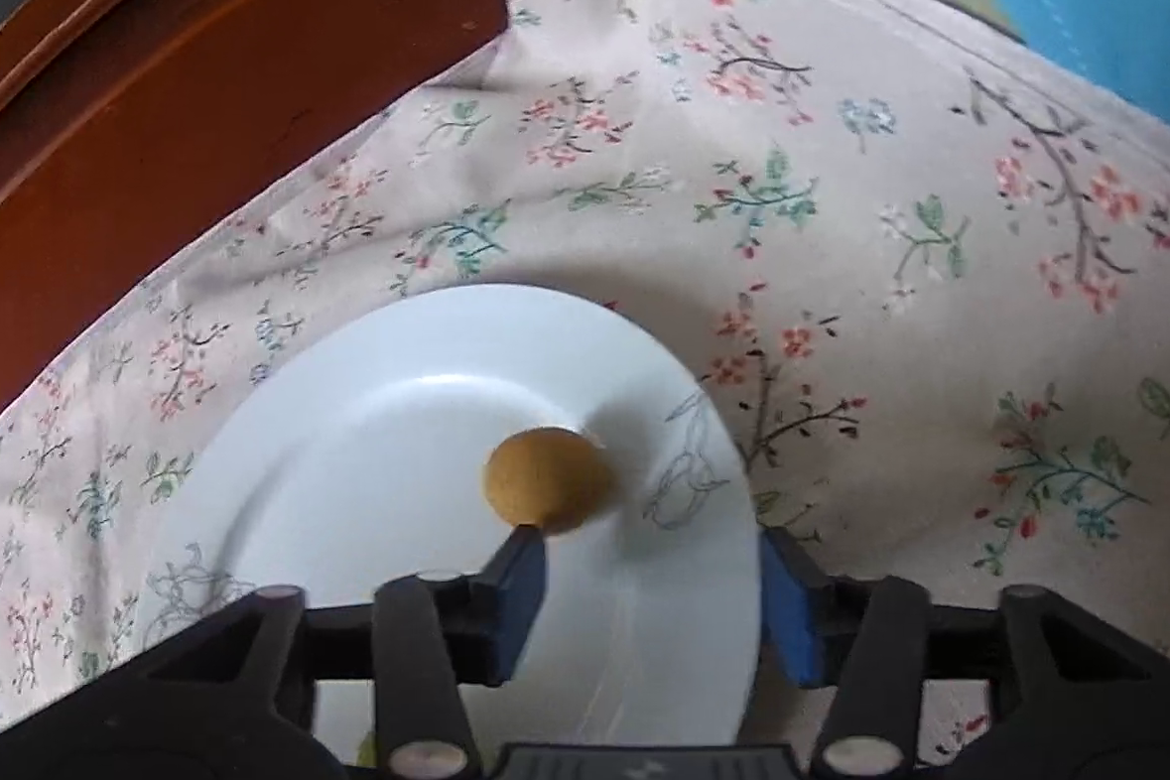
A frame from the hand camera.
Operator: Were the photo reflected across its vertical midline, where would the plate located at [377, 457] end up, left or right?
Robot: right
Operator: If each half of the frame held a separate inventory, which half's inventory, right or left, would contain the plate located at [377, 457]?
Robot: left
